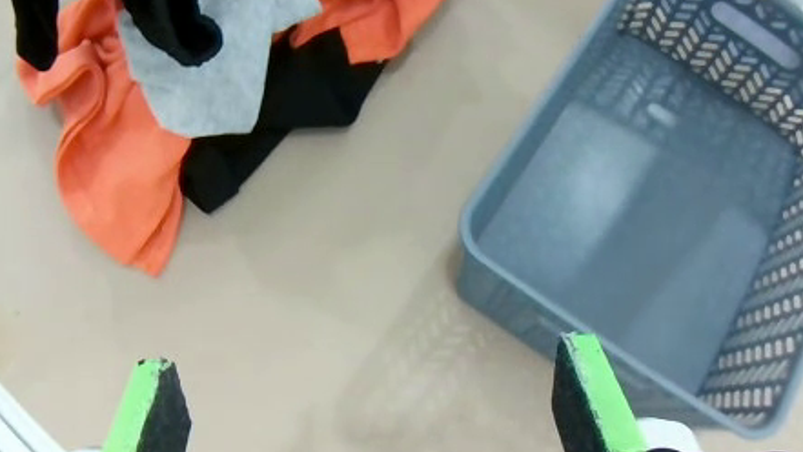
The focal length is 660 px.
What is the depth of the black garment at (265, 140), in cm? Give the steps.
Physical size: about 15.9 cm
Opposite edges: (206, 211), (343, 48)
Apparent size = sqrt((343 - 206)^2 + (211 - 48)^2) = 213 px
Depth = focal length * physical size / apparent size = 660 * 15.9 / 213 = 49.3 cm
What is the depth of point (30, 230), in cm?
46.7
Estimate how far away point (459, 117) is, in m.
0.52
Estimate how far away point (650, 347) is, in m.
0.45
